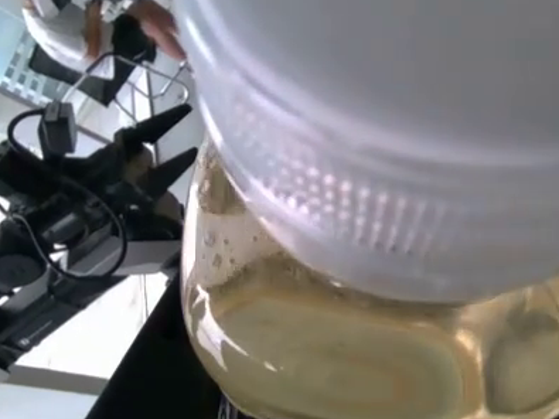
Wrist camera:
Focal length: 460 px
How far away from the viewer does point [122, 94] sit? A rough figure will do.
Point [122, 94] sits about 371cm away.
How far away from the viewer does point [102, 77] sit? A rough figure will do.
Point [102, 77] sits about 324cm away.
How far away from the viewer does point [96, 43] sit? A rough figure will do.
Point [96, 43] sits about 304cm away.
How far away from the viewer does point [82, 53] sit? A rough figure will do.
Point [82, 53] sits about 303cm away.
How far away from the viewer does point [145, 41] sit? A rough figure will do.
Point [145, 41] sits about 309cm away.
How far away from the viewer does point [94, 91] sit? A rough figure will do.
Point [94, 91] sits about 326cm away.
